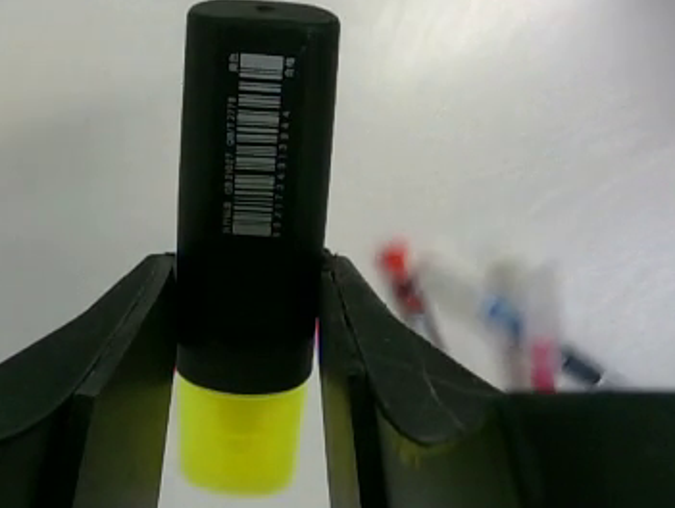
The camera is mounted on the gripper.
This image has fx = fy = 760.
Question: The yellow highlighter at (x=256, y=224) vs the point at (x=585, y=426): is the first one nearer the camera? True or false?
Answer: False

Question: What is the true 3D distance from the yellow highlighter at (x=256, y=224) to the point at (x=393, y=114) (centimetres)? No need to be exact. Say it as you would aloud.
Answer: Eighteen centimetres

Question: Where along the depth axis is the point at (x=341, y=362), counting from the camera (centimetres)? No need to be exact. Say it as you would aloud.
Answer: Nine centimetres

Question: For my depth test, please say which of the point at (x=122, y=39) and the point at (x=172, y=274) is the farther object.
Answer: The point at (x=122, y=39)

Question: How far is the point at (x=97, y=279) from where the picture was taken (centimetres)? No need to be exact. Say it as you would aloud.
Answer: Thirty centimetres

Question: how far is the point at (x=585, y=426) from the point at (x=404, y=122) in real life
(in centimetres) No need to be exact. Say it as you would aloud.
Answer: Twenty-seven centimetres

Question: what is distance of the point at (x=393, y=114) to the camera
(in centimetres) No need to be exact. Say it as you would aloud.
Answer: Twenty-nine centimetres

